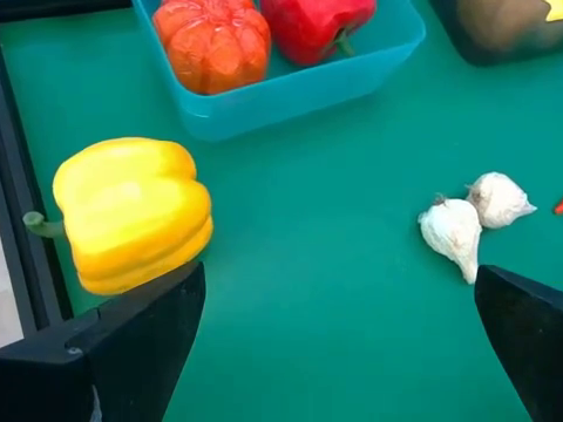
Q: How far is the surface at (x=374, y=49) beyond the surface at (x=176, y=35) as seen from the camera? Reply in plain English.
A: 66 mm behind.
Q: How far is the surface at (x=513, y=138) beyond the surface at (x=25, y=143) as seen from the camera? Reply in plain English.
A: 89 mm behind.
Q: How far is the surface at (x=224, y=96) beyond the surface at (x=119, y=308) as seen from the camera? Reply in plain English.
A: 145 mm behind.
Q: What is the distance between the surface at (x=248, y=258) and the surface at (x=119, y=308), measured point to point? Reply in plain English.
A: Just about 186 mm.
